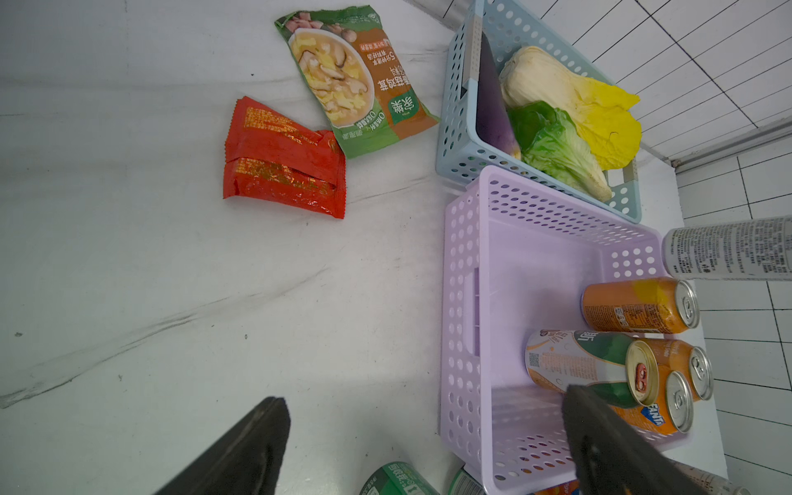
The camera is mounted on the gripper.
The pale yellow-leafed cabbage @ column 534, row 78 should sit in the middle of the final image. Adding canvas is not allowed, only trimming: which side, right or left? left
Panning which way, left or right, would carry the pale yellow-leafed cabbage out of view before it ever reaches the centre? left
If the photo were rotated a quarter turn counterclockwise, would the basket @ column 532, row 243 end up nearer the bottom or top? top
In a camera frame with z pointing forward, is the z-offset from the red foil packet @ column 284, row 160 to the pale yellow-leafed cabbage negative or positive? positive
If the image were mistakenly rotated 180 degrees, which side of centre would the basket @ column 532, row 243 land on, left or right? left
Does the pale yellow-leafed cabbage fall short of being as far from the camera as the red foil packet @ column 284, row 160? no
